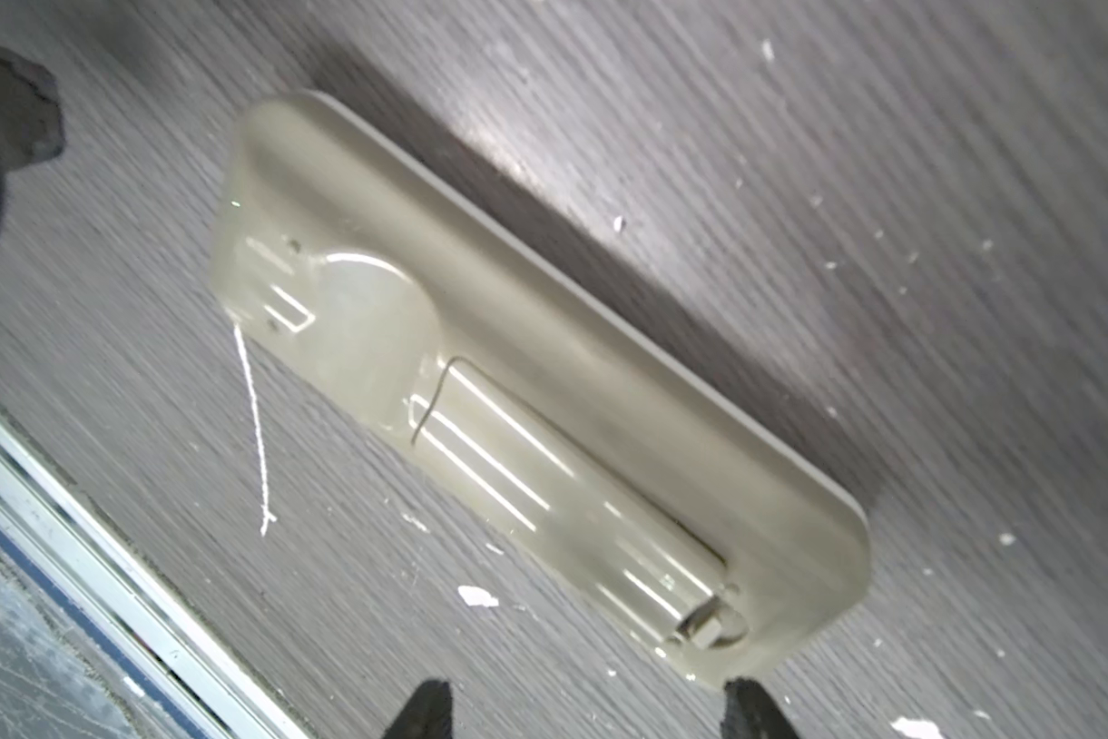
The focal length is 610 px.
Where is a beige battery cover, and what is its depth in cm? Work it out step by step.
Position in the image: (555, 421)
Opposite edges: (229, 174), (820, 627)
Span in the image = √((820 - 229)² + (627 - 174)²) = 745 px
Actual span ≈ 12.5 cm
Distance from the camera = focal length × actual span / span in the image = 610 × 12.5 / 745 = 10.2 cm
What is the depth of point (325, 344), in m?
0.111
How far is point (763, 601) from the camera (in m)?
0.102
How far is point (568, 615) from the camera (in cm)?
15.1
